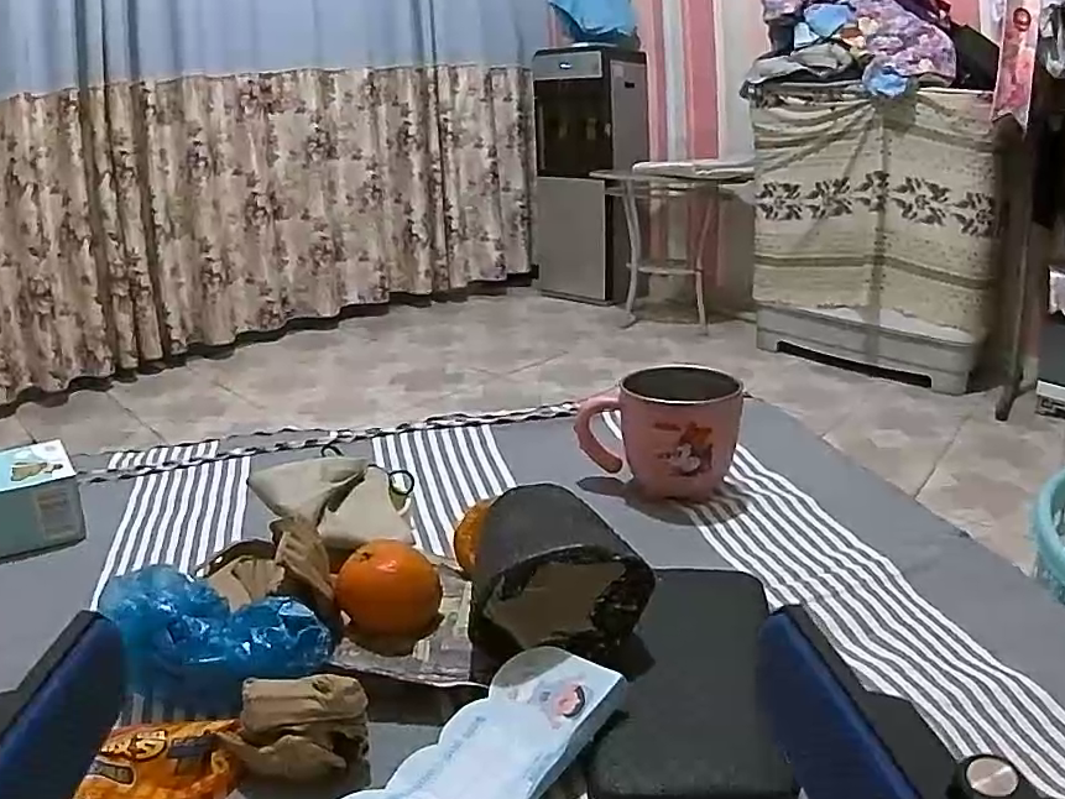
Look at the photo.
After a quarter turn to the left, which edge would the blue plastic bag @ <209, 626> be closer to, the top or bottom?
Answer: Bottom.
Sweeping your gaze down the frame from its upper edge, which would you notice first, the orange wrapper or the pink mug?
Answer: The pink mug.
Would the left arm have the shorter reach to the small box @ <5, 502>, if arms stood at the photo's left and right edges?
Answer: Yes.
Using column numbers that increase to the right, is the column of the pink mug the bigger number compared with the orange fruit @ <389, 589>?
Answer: Yes.
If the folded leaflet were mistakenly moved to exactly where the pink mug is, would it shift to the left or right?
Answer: Right.
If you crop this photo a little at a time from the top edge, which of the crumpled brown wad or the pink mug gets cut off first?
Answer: The pink mug.
